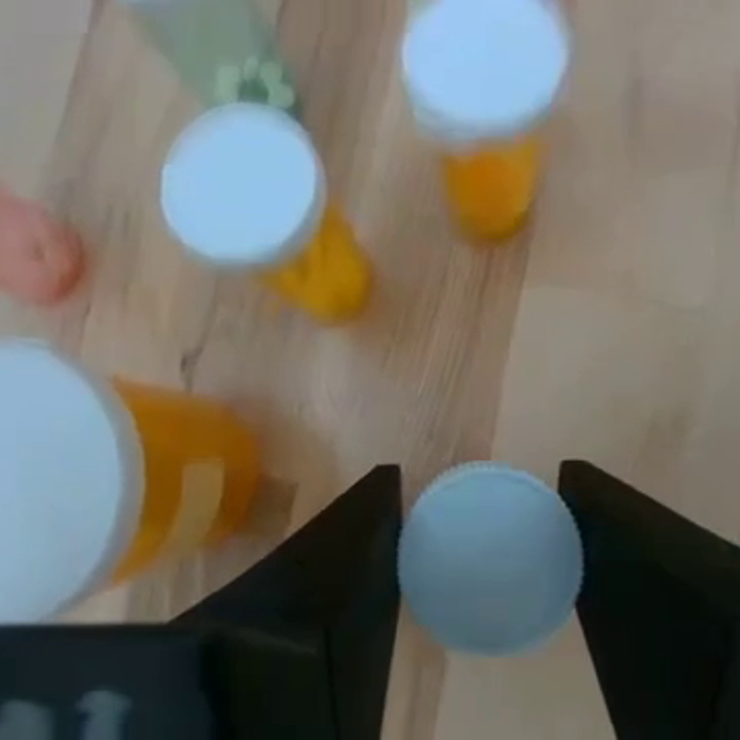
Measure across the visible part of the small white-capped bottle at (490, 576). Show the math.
Real size ≈ 2.6 cm
Endpoints: (490, 463), (490, 654)
Apparent size = 654 - 463 = 191 px
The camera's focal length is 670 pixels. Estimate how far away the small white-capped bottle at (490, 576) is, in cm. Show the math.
Distance from the camera = focal length * real size / apparent size = 670 * 2.6 / 191 = 9.1 cm
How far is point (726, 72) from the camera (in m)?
0.162
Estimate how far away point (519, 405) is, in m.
0.158
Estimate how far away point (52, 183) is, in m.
0.179
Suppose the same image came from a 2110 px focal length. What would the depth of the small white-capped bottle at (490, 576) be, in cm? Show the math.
Distance from the camera = focal length * real size / apparent size = 2110 * 2.6 / 191 = 28.7 cm
